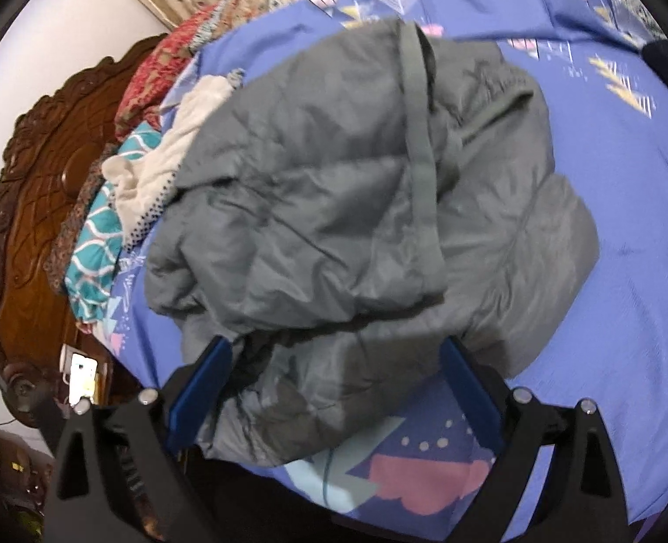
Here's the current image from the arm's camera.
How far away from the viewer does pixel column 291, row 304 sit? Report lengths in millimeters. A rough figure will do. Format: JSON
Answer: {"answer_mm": 124}
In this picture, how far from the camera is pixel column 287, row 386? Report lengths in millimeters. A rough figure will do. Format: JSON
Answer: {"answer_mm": 169}
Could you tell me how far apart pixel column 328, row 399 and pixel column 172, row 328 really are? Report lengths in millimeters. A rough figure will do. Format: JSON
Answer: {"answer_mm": 264}
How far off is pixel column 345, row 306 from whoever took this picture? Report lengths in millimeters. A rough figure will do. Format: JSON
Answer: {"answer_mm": 120}
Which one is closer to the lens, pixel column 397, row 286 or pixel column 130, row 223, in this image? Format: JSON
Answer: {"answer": "pixel column 397, row 286"}
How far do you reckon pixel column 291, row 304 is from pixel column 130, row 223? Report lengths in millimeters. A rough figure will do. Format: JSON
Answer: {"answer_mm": 556}
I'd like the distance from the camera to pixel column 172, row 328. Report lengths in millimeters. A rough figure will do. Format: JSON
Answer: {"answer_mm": 308}
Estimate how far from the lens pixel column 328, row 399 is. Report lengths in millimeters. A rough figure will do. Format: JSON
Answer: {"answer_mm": 153}
